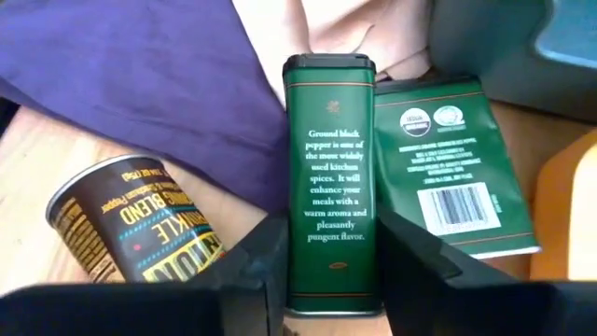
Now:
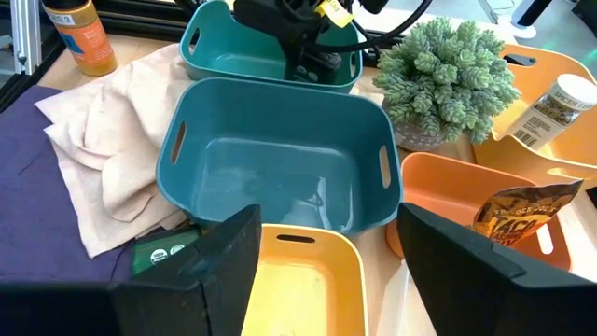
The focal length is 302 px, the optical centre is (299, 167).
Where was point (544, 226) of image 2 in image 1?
out of view
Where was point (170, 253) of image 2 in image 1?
[434, 119]
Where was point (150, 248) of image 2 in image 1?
[401, 105]
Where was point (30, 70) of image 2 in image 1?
out of view
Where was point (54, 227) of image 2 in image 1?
[225, 59]
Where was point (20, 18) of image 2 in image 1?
out of view
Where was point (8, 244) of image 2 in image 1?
[169, 75]
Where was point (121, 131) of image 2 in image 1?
out of view
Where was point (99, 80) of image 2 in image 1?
out of view
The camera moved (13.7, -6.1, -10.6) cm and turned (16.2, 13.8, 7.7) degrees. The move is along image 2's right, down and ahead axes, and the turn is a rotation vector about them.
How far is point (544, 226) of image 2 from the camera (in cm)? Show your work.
Same point in image 1: out of view, so can't triangulate
Estimated depth ≈ 28.5 cm
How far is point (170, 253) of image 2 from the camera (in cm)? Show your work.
Same point in image 1: (434, 119)
Lens distortion: small
Without the rotation = (434, 119) rotated by (-16.2, -13.8, -7.7) degrees = (351, 194)
Shift in x = 351 - 170 = 181 px
Pixels from centre = 351 - 299 = 52 px
Depth = (focal length × move right - pixels from centre × move ahead) / shift = (302 × 13.7 - 52 × (-10.6)) / 181 = (4137.4 - (-551.2)) / 181 = 4688.6 / 181 = 25.9 cm
